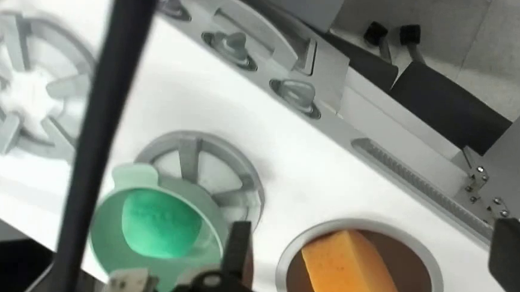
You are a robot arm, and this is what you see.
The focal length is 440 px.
Q1. Which is the closer of the two, the round sink near (436,275) or the green plushie near (159,221)?
A1. The green plushie.

Q2. What's the actual width across the green plushie near (159,221)?
A2. About 6.2 centimeters.

Q3. If you measured straight from the green plushie near (159,221) to the round sink near (436,275) with a ruler, what would you get?
A3. About 25.9 centimeters.

